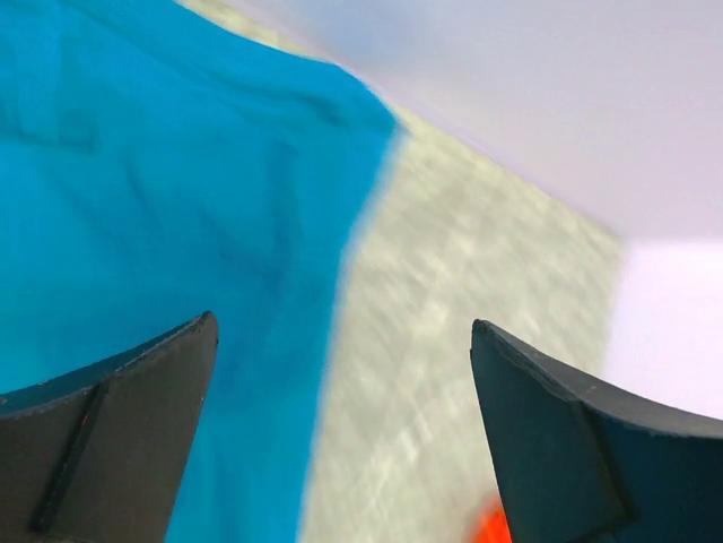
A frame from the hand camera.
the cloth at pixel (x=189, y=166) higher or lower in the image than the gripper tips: higher
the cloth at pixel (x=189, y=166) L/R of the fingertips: left
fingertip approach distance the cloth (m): 0.113
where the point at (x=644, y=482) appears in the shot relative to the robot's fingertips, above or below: below
